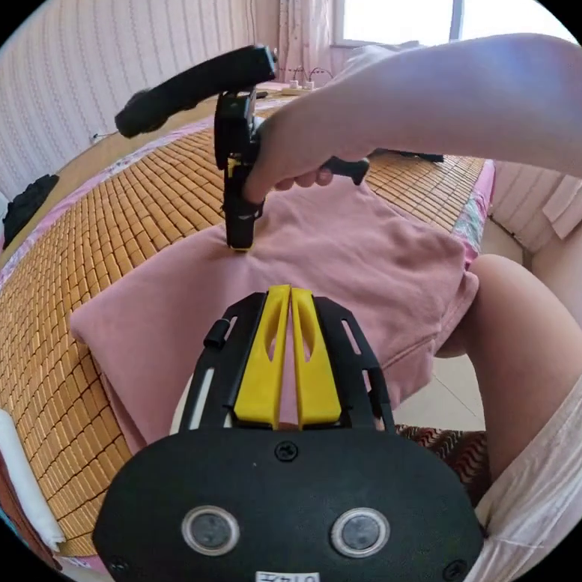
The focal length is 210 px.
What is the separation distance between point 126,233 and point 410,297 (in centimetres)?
51.4

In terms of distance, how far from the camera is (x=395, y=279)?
0.24m

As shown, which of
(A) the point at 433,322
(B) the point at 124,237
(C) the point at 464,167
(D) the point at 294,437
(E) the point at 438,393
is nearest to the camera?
(D) the point at 294,437

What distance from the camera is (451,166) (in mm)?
493

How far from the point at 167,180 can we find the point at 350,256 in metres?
0.50

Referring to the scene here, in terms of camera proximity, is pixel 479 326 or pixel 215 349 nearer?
pixel 215 349

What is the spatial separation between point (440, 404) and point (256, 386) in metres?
0.96

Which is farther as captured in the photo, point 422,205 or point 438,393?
point 438,393

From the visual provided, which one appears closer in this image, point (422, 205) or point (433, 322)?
point (433, 322)

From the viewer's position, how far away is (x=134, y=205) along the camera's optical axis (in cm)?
39.9

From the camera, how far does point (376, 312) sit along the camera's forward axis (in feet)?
0.73

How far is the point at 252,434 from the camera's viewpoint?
51 millimetres

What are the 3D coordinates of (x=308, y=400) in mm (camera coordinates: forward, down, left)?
(66, 37, -6)

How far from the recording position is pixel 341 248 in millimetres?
264

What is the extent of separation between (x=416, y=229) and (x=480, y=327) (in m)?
0.19

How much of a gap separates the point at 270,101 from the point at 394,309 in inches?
48.70

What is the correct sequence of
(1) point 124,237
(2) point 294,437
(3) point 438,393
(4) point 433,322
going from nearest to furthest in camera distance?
(2) point 294,437 < (4) point 433,322 < (1) point 124,237 < (3) point 438,393

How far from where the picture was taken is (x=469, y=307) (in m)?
0.28

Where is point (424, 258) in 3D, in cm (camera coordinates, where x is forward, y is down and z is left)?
(24.8, -4.3, -17.8)

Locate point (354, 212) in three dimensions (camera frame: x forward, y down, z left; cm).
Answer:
(30.0, -12.0, -9.7)

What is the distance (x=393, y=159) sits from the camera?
18.73 inches

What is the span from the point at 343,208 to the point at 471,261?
287 millimetres

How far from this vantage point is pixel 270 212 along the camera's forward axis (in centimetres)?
28.8
